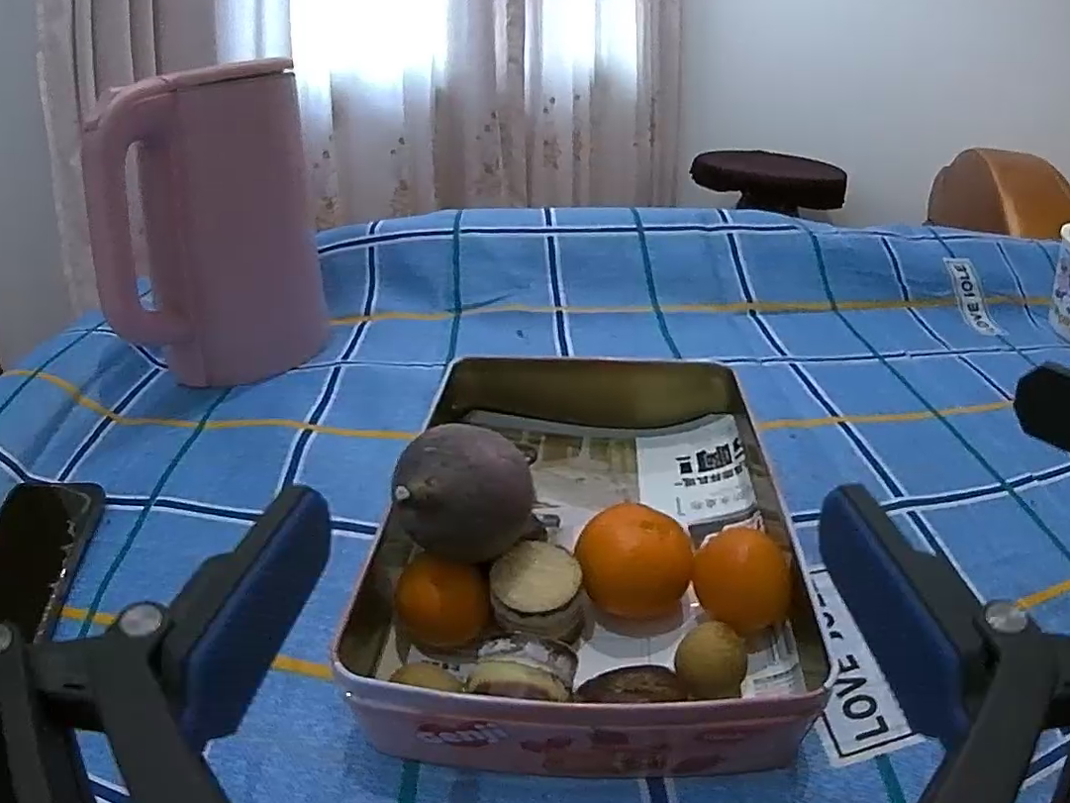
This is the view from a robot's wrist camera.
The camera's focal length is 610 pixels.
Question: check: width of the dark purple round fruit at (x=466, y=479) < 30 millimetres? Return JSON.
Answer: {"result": false}

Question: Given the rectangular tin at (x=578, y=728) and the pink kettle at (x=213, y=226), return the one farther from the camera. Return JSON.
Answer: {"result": "pink kettle"}

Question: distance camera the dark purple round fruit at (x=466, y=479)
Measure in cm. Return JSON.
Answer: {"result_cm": 19}

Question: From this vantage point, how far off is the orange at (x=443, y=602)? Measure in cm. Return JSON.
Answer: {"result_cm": 19}

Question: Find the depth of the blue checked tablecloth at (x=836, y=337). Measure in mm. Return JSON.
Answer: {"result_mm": 439}

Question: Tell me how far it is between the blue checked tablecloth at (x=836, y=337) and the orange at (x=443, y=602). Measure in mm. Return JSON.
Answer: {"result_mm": 364}

